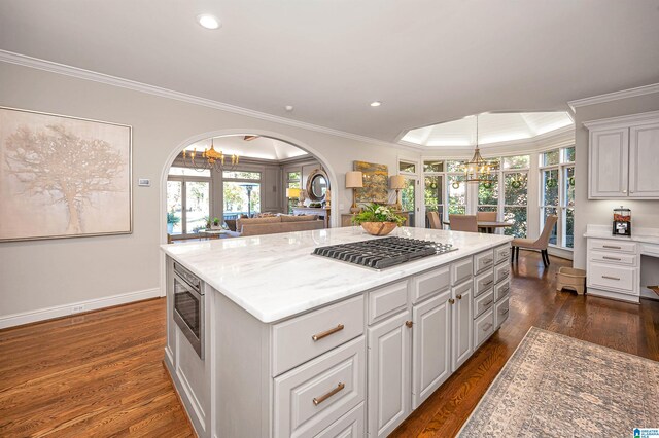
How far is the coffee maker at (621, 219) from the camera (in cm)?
371.5
